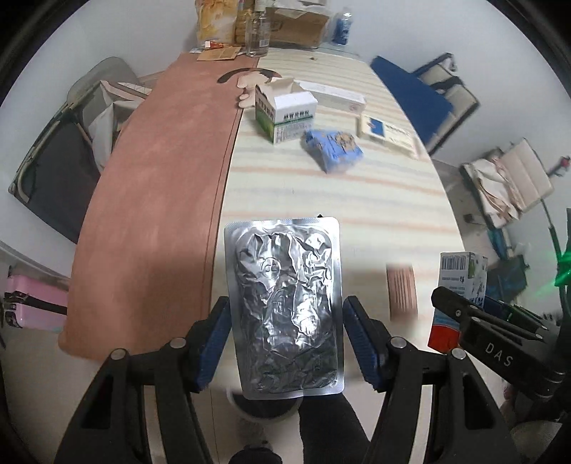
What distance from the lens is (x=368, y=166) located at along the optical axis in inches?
18.04

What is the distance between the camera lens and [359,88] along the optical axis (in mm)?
600

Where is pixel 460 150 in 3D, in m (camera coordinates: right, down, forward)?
(1.536, -0.817, 1.354)

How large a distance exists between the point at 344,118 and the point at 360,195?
263 mm

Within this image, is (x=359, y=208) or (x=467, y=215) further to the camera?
(x=467, y=215)

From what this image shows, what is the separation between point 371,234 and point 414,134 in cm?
42.1

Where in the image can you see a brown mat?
[156, 200]

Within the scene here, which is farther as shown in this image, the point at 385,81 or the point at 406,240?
the point at 385,81

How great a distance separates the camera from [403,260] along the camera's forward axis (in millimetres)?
376

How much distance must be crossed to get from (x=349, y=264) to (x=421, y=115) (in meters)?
1.029

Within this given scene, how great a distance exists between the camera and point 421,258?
380 millimetres

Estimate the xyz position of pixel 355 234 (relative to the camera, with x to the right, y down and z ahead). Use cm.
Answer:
(12.6, -1.5, 38.9)

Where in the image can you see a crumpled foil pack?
[286,307]

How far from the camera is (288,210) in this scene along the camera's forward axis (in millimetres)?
397

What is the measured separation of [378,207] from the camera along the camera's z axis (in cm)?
41.6

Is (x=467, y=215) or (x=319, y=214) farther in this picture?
(x=467, y=215)

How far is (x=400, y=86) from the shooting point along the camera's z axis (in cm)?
82.0

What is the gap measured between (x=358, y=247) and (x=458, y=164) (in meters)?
2.060

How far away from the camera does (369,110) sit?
55.0cm
